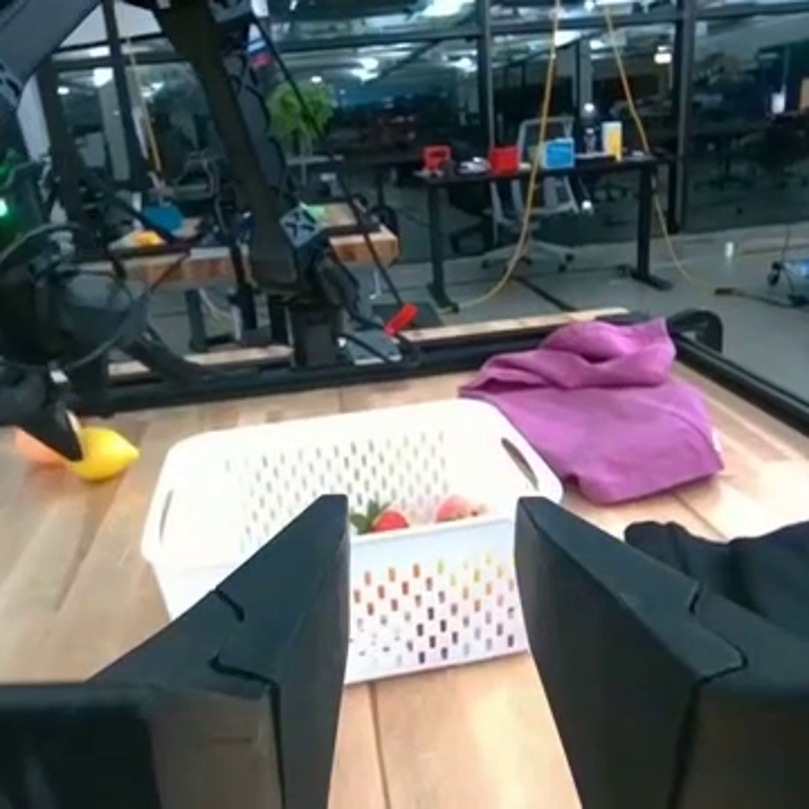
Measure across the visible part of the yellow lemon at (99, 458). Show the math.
Physical size ≈ 4.4 cm
Opposite edges: (85, 480), (116, 433)
Size in pixels = √((116 - 85)² + (480 - 433)²) = 56 px
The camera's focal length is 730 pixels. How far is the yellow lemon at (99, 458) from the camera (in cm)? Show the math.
Distance from the camera = focal length × physical size / size in pixels = 730 × 4.4 / 56 = 57.4 cm
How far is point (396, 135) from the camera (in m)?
3.621
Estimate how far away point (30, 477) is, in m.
0.616
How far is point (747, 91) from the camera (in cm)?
382.9
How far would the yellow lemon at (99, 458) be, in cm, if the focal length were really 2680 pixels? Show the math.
Distance from the camera = focal length × physical size / size in pixels = 2680 × 4.4 / 56 = 210.6 cm
